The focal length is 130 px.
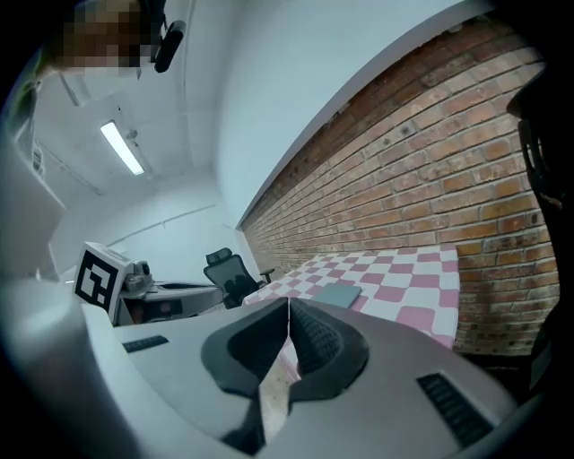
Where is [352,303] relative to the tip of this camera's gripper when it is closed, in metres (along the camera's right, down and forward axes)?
(0.197, 0.162, 0.243)

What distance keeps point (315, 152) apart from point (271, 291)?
801mm

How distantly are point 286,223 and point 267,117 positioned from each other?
0.856 meters

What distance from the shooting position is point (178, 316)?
0.117 m

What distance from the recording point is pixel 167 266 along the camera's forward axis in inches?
89.03

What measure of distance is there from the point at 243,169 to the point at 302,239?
947 millimetres

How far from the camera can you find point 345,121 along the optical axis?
495 millimetres

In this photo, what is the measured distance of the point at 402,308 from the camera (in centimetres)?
23.9

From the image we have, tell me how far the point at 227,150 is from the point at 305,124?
149.7 centimetres

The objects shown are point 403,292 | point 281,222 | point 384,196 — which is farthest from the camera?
point 281,222

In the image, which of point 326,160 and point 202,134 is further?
point 202,134

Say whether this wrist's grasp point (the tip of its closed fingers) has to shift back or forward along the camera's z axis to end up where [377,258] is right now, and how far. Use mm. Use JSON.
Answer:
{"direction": "forward", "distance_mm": 430}

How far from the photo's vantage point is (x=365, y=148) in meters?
0.484

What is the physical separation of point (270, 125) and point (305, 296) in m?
0.960

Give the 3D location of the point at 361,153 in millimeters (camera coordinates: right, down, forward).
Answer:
(324, -339, 507)

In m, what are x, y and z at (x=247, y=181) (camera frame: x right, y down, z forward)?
(-0.411, -0.501, 1.308)

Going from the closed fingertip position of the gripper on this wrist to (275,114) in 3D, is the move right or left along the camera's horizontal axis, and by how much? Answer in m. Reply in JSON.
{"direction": "left", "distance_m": 0.065}

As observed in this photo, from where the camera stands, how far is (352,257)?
66.5 cm

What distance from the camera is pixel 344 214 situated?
0.704 meters

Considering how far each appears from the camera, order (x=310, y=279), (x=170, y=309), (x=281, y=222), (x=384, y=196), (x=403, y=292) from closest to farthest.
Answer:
(x=170, y=309), (x=403, y=292), (x=384, y=196), (x=310, y=279), (x=281, y=222)

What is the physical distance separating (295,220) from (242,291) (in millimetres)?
1047

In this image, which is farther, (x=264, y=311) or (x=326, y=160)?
(x=326, y=160)

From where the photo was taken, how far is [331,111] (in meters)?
0.460

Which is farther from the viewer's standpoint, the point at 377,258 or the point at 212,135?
the point at 212,135

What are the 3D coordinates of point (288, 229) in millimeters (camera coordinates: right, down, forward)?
(1, -14, 1254)

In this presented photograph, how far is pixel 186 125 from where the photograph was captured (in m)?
1.557

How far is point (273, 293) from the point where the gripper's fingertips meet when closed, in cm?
59.0
